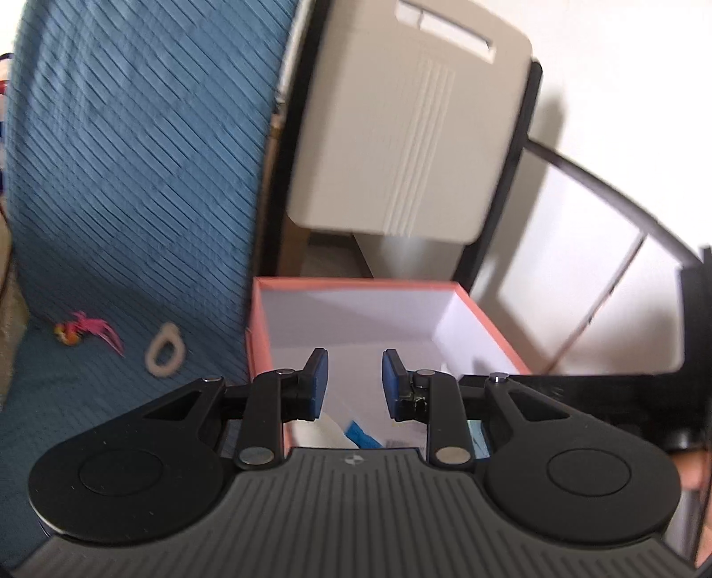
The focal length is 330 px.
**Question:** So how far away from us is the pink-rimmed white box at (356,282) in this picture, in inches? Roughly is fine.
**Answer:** 17 in

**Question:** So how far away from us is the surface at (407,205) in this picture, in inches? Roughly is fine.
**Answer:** 17 in

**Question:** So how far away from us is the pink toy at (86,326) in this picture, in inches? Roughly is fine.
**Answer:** 14 in

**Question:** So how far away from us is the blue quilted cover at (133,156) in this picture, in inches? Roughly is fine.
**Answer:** 11 in

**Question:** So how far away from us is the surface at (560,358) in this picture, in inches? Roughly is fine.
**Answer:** 18 in

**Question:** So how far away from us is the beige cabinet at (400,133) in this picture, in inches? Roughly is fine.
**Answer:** 14 in

